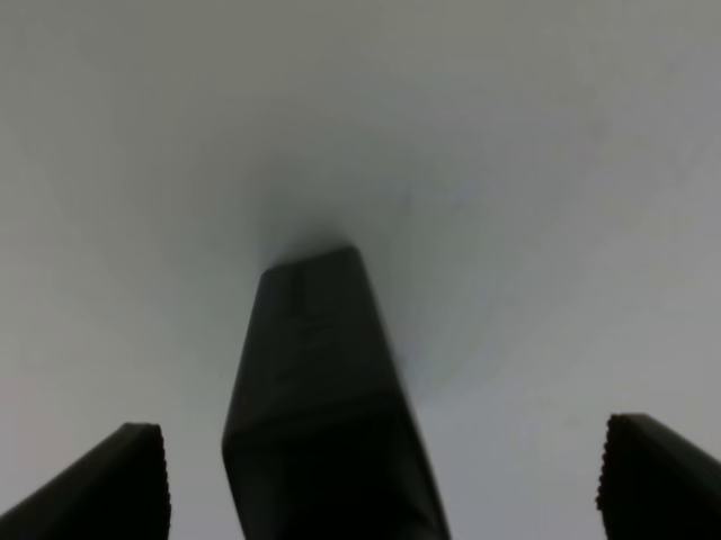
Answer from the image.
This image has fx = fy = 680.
**Question:** Report the point-to-point distance between the surface at [486, 197] and the spot at pixel [321, 395].
**Answer:** 11.5 centimetres.

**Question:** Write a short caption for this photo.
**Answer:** A black block on a pale surface

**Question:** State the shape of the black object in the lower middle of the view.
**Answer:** rectangular block

**Question:** Camera-to-spot at pixel [321, 395] range?
**Answer:** 12.9 centimetres.

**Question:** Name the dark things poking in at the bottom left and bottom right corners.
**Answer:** gripper fingers

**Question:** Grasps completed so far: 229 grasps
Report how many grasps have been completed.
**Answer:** 229 grasps

